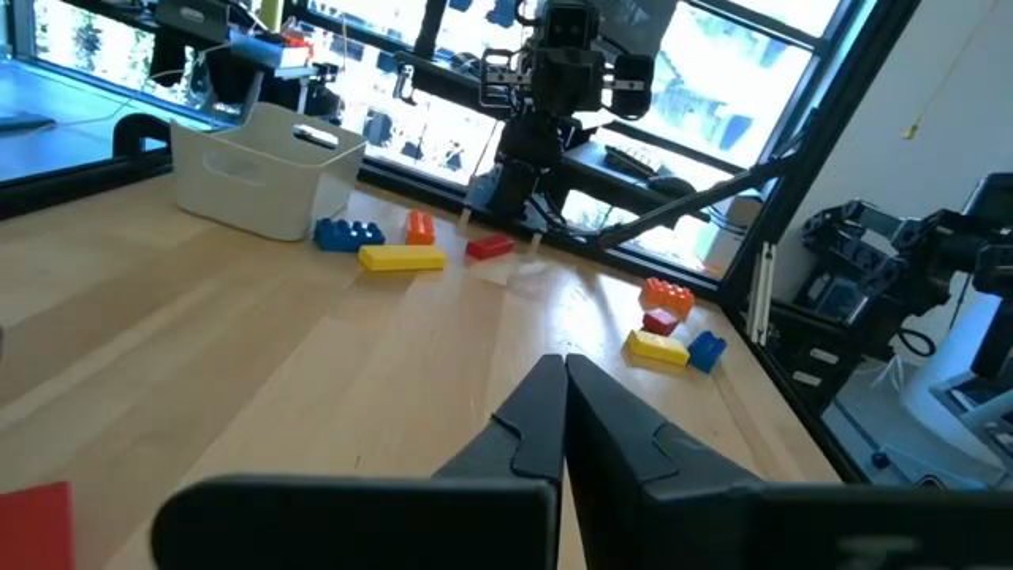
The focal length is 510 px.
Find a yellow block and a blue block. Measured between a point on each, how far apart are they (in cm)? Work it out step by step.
Yellow block: at (385, 258), depth ≈ 51.1 cm
Blue block: at (339, 236), depth ≈ 51.6 cm
Offset across the image ≈ 5.3 cm
Depth offset = 51.6 − 51.1 = 0.5 cm
Total distance = √(offset across the image² + depth offset²) = √(5.3² + 0.5²) = 5.3 cm
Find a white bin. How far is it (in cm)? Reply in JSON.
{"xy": [261, 181], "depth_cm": 46.2}
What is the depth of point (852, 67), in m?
0.641
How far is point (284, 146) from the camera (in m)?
0.618
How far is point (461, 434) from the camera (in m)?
0.344
